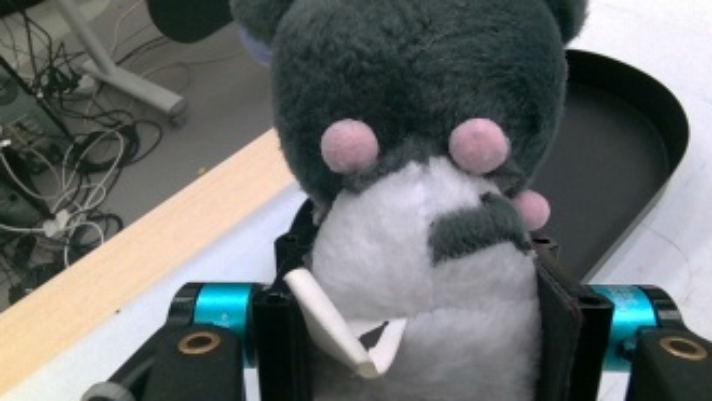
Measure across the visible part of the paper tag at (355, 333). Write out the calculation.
True size ≈ 1.8 cm
Opposite edges: (300, 306), (396, 354)
Apparent size = √((396 − 300)² + (354 − 306)²) = 107 px
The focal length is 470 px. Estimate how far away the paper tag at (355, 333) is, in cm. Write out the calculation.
Depth = focal length × true size ÷ apparent size = 470 × 1.8 ÷ 107 = 7.9 cm
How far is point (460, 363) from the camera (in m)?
0.08
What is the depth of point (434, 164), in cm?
7.6
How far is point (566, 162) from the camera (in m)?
0.32
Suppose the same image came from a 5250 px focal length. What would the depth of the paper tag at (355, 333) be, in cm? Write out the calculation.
Depth = focal length × true size ÷ apparent size = 5250 × 1.8 ÷ 107 = 88.3 cm
